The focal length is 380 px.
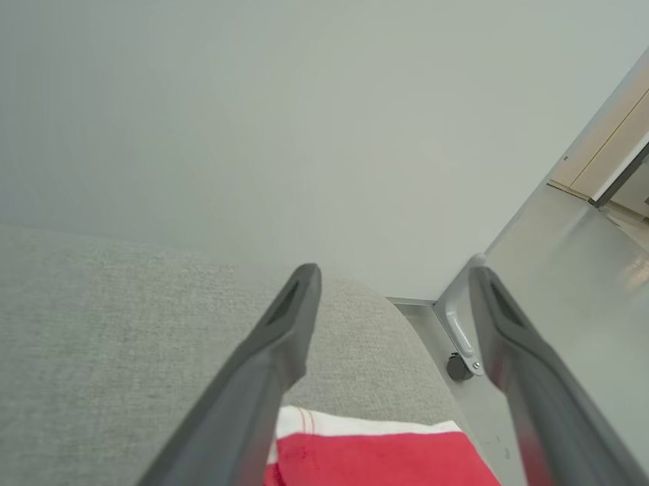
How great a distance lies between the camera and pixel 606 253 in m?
2.516

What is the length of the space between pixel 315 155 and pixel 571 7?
420 millimetres

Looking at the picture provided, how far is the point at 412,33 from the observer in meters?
0.463

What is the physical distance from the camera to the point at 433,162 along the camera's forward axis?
1.990ft

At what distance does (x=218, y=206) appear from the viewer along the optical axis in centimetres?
56.5

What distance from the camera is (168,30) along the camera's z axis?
1.353ft

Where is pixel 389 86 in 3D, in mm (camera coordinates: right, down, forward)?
(88, -212, 503)

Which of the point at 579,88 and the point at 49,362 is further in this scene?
the point at 579,88

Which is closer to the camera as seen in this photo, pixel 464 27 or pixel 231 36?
pixel 231 36

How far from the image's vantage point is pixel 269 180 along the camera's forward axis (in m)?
0.557

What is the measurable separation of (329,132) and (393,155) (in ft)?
0.371

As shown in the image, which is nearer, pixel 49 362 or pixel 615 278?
pixel 49 362

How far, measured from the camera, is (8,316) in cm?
19.3

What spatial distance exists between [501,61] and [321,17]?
27.0cm

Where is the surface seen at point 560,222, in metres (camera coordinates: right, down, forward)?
(1.766, -0.153, 2.612)

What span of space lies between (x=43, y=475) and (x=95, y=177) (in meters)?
0.425

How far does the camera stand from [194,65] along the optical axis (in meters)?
0.440

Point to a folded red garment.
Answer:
[381, 471]
